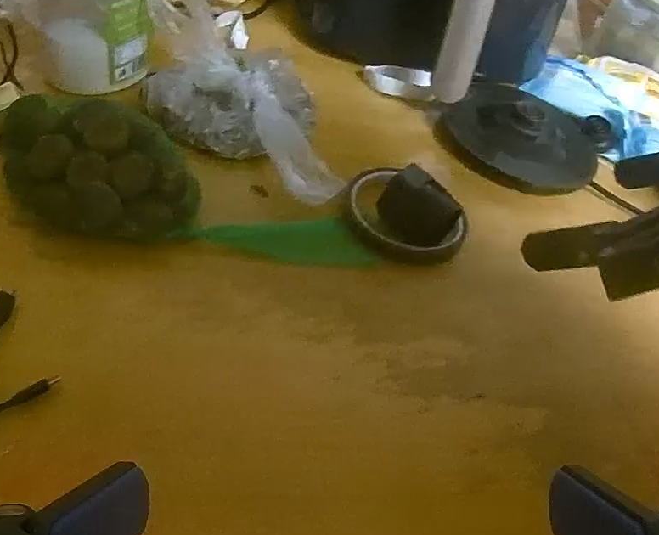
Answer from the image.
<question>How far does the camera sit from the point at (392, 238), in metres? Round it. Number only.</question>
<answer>0.43</answer>
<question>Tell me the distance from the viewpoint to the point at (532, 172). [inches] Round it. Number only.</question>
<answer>20</answer>
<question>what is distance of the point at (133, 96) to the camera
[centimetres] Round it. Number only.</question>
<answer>50</answer>
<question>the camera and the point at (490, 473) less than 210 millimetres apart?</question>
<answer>no</answer>
